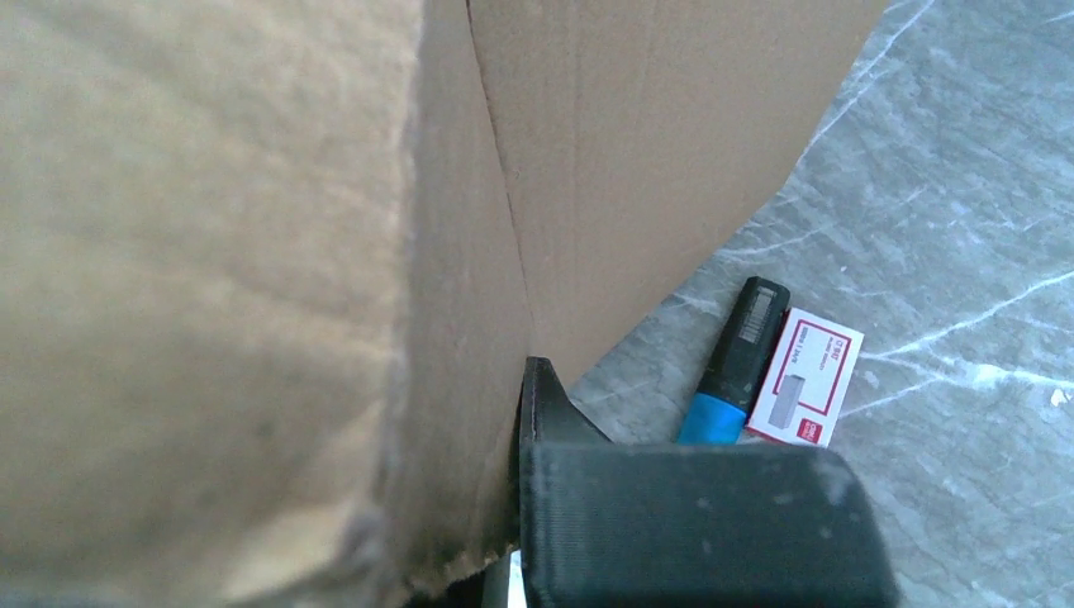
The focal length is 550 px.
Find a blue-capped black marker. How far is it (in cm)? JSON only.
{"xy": [728, 386], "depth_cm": 27.4}
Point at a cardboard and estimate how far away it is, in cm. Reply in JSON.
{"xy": [289, 279], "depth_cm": 4.2}
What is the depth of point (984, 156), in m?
0.319
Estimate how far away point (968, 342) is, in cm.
28.3
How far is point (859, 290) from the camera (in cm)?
29.9
